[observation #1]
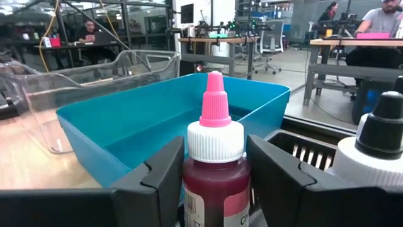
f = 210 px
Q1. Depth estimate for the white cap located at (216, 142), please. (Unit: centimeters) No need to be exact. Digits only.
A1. 9

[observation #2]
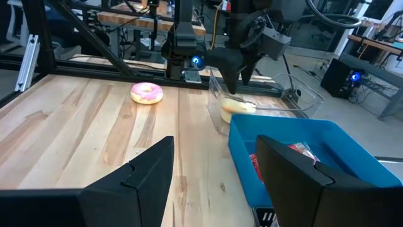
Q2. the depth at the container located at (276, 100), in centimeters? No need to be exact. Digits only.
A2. 68

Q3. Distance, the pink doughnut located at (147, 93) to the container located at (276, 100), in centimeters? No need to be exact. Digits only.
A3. 42

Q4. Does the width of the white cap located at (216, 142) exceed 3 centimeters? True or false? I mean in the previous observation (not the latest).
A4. False.

